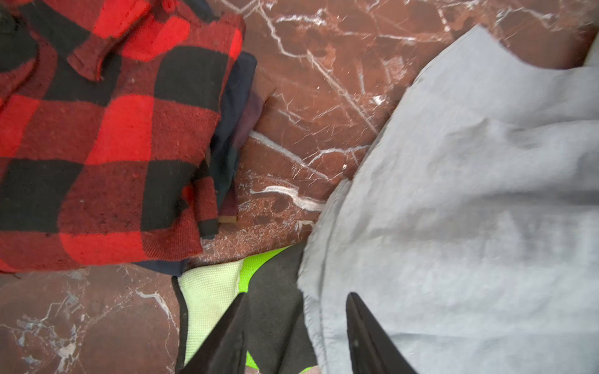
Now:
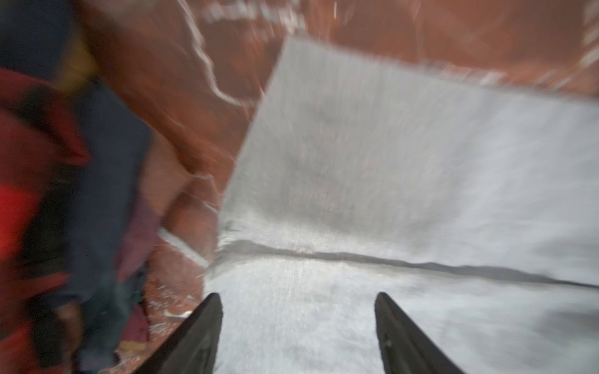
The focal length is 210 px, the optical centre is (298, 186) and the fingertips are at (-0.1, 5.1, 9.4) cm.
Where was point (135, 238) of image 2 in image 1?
[248, 114]
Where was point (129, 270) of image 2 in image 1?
[239, 142]
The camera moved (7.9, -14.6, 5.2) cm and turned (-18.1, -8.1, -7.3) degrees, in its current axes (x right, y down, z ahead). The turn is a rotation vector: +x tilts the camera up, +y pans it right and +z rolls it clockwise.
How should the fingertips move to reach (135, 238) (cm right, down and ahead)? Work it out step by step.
Match in image 1: (248, 114)
Lens distortion: small
With the camera's turn undone = (248, 114) rotated by (18.1, 8.1, 7.3) degrees = (288, 25)
Parallax in y = 25 − 238 = -213 px
Pixels from centre = 25 − 186 = -161 px
Depth = (focal length × move down − pixels from centre × move ahead) / parallax = (210 × (-14.6) − (-161) × 5.2) / (-213) = (-3066 − (-837.2)) / (-213) = -2228.8 / (-213) = 10.5 cm
Right of the camera ≈ -8.2 cm
Down from the camera ≈ 2.4 cm
Offset = (right, down, depth) − fingertips = (-8.2, 2.4, 10.5) − (-0.1, 5.1, 9.4) = (-8.1, -2.7, 1.1) cm
Between the fingers? no
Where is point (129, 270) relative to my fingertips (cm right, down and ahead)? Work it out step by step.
Match in image 1: (239, 142)
Lens distortion: small
With the camera's turn undone = (239, 142) rotated by (18.1, 8.1, 7.3) degrees = (276, 61)
Parallax in y = 61 − 270 = -209 px
Pixels from centre = 61 − 186 = -125 px
Depth = (focal length × move down − pixels from centre × move ahead) / parallax = (210 × (-14.6) − (-125) × 5.2) / (-209) = (-3066 − (-650)) / (-209) = -2416 / (-209) = 11.6 cm
Right of the camera ≈ -9.3 cm
Down from the camera ≈ 4.4 cm
Offset = (right, down, depth) − fingertips = (-9.3, 4.4, 11.6) − (-0.1, 5.1, 9.4) = (-9.2, -0.7, 2.2) cm
Between the fingers? no
